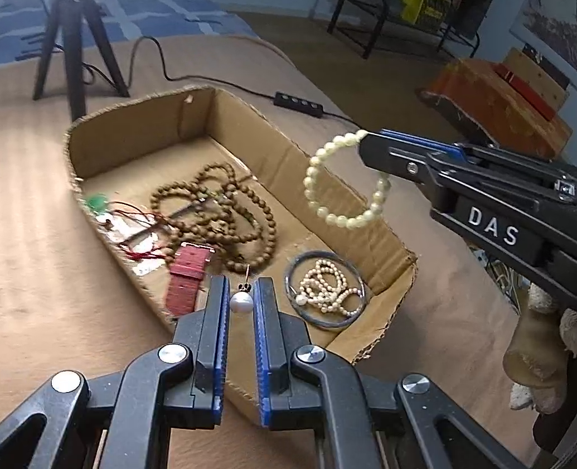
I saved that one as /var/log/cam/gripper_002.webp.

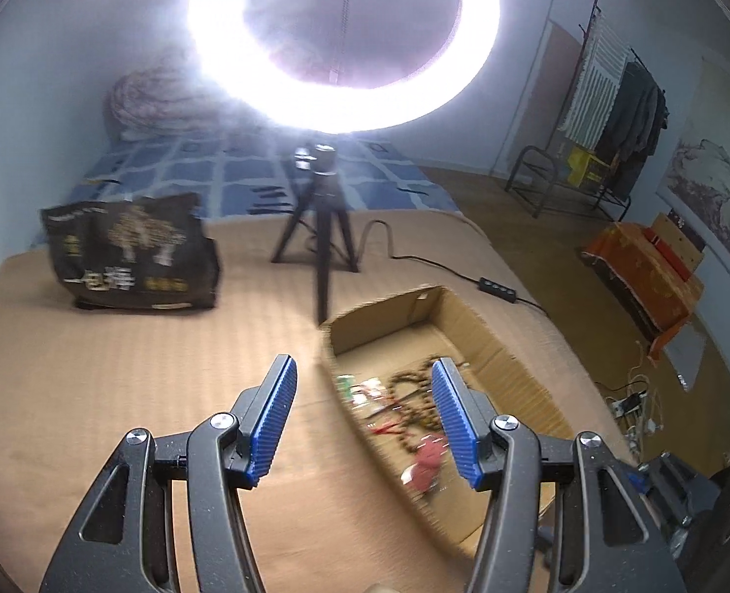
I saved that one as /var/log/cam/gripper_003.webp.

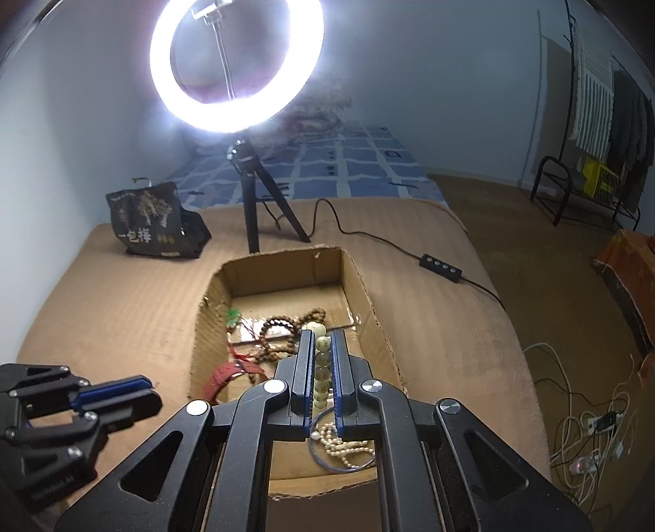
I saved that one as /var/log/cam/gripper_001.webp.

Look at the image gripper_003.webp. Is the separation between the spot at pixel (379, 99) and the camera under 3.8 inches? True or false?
false

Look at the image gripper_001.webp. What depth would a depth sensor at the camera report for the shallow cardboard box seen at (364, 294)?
10.1 inches

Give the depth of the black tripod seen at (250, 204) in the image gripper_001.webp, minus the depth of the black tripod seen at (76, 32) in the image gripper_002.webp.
4.5 inches

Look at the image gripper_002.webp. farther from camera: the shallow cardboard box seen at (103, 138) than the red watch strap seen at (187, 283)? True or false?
true

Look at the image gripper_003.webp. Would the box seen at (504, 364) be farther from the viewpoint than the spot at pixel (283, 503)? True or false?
true

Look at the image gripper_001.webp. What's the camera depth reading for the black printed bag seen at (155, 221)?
15.1 inches

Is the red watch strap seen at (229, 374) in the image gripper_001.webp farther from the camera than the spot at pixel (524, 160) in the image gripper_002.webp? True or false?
true

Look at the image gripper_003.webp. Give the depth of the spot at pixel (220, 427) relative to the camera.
2.8 inches

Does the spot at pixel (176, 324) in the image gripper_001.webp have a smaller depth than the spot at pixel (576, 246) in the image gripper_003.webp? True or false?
true

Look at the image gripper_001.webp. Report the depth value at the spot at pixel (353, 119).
51.5 inches

